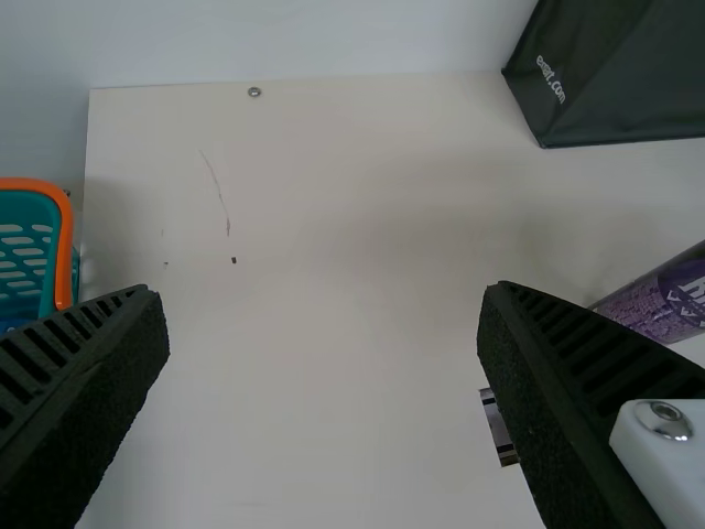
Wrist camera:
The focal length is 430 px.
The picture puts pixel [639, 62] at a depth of 40.1cm.
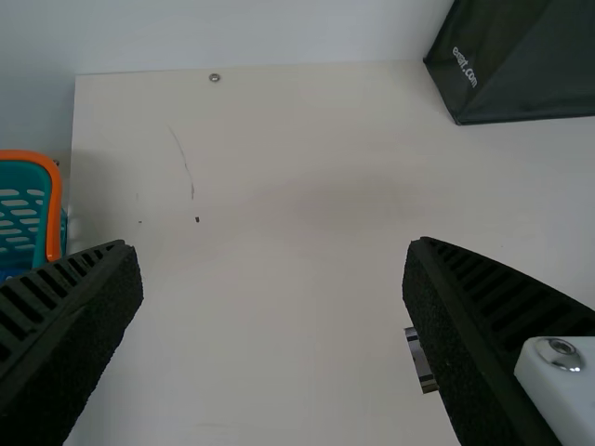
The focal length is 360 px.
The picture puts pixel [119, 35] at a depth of 41.6cm.
